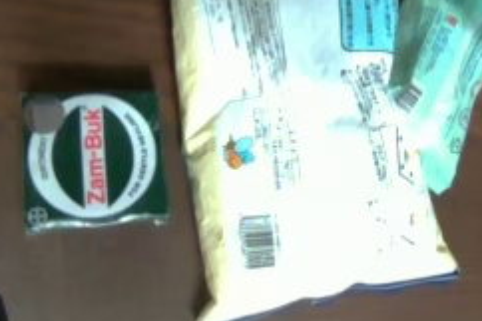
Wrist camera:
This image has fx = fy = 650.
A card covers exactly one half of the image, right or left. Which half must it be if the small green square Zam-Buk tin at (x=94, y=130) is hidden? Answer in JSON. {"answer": "left"}
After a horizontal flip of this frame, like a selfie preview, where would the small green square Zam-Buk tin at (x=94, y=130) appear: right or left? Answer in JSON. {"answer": "right"}
